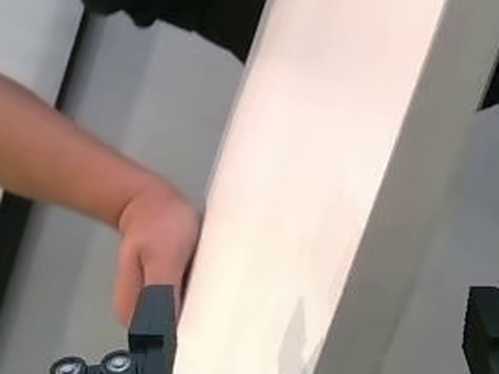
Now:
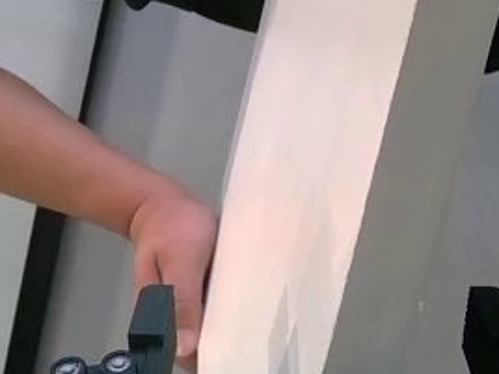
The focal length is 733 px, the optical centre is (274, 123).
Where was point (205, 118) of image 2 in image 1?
[171, 148]
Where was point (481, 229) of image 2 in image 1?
[434, 277]
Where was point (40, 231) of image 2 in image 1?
out of view
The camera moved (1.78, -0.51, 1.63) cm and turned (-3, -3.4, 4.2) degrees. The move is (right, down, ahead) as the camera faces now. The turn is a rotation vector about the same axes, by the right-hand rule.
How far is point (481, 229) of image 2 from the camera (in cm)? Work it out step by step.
In image 1: (434, 277)
Lens distortion: small
With the camera's turn undone = (434, 277) rotated by (3, 3.4, -4.2) degrees = (488, 226)
Disparity in x = 488 - 481 = 7 px, too small to triangulate
Estimated depth: about 144.2 cm
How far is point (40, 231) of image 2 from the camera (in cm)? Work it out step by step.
In image 1: out of view, so can't triangulate
Estimated depth: about 130.7 cm
